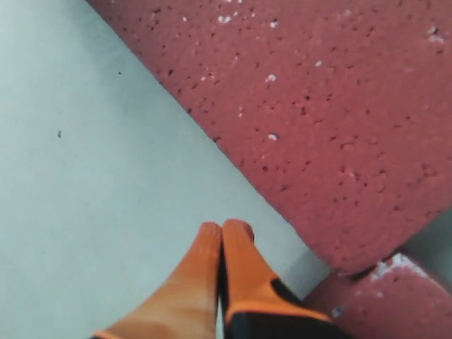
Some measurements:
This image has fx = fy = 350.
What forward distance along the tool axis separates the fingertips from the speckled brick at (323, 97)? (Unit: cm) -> 1.5
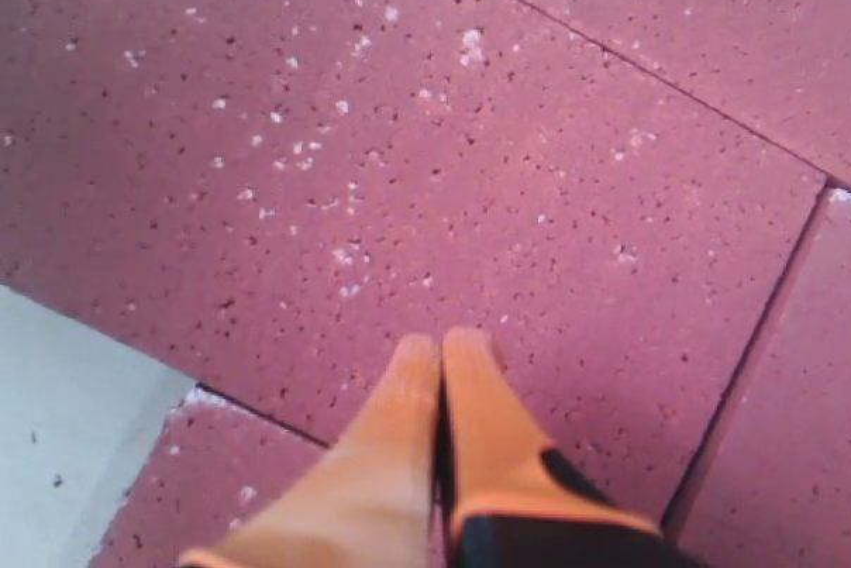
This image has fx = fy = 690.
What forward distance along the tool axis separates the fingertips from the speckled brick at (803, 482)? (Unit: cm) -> 4.1
